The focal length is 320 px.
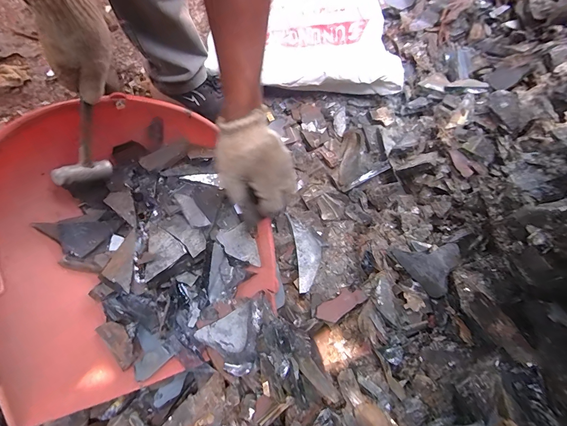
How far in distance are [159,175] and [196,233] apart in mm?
127

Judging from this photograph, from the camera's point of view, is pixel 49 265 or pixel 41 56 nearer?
pixel 49 265

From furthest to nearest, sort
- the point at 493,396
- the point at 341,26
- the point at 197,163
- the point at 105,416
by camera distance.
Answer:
the point at 341,26, the point at 197,163, the point at 105,416, the point at 493,396

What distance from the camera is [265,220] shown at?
1.775 ft

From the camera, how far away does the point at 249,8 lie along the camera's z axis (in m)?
0.313

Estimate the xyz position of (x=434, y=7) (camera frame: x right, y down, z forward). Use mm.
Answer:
(365, -496, 772)

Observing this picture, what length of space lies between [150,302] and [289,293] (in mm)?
222

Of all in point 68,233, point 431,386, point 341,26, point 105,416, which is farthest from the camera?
point 341,26

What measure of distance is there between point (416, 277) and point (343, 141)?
12.67 inches

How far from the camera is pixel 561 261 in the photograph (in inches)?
12.16

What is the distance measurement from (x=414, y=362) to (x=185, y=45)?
1.936 ft

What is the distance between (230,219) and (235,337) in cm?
19.9

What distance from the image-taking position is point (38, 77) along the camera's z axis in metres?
0.662

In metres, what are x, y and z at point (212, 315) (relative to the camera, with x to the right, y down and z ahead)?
(-0.108, 0.155, 0.486)

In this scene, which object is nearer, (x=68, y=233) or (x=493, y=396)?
(x=493, y=396)

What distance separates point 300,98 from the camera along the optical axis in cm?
73.2

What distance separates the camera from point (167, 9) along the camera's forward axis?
1.585 ft

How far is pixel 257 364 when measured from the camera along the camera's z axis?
455 mm

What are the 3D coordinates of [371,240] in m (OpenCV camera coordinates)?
(0.142, 0.044, 0.513)

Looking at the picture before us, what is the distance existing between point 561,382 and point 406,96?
58.9cm

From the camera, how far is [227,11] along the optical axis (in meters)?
0.314

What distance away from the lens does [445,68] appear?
2.263ft
